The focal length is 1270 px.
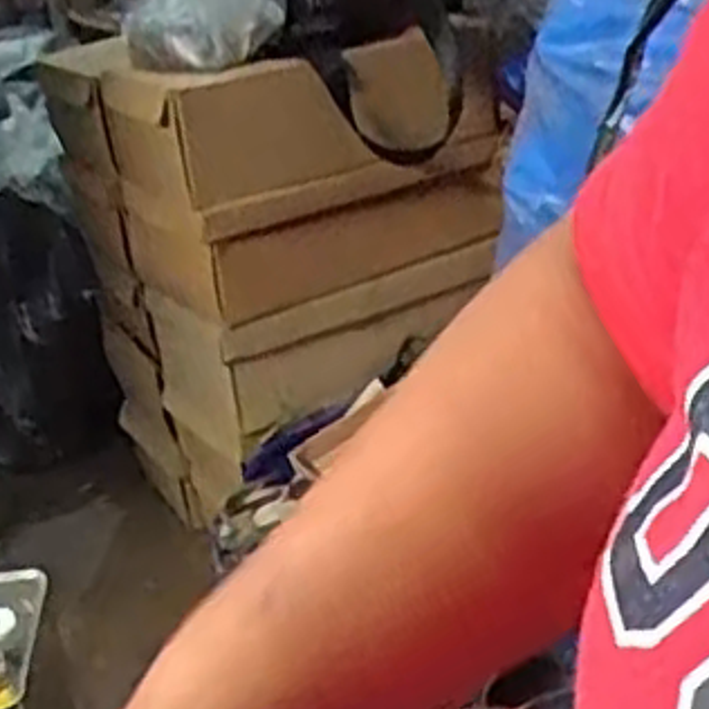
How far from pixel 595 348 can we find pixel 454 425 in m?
0.044

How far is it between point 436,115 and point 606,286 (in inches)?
32.48

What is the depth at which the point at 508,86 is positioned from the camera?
3.887ft

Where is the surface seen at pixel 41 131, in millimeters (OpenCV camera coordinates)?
(-383, -273, 1563)

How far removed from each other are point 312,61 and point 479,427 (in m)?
0.771

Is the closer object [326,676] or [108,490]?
[326,676]

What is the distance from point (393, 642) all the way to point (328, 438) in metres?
0.823

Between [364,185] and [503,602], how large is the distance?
821 millimetres

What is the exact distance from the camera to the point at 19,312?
153.9 centimetres

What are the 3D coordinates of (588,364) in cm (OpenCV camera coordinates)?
(6.4, 0.3, 34.6)

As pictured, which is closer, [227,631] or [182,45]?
[227,631]

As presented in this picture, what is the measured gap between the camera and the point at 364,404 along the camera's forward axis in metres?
1.174

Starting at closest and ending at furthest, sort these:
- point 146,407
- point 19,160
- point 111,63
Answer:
point 111,63, point 146,407, point 19,160

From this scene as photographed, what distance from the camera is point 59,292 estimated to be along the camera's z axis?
5.062 ft

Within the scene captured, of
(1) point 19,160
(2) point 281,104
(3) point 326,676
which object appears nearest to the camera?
(3) point 326,676

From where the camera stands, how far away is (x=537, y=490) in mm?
339

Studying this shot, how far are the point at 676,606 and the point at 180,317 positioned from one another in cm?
102.8

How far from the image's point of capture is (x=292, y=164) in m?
1.087

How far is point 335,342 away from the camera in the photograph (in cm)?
115.8

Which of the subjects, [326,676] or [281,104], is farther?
[281,104]

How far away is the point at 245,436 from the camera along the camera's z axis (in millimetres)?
1130

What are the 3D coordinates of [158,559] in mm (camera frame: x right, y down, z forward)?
(-211, 221, 1363)

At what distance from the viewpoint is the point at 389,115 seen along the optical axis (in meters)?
1.126
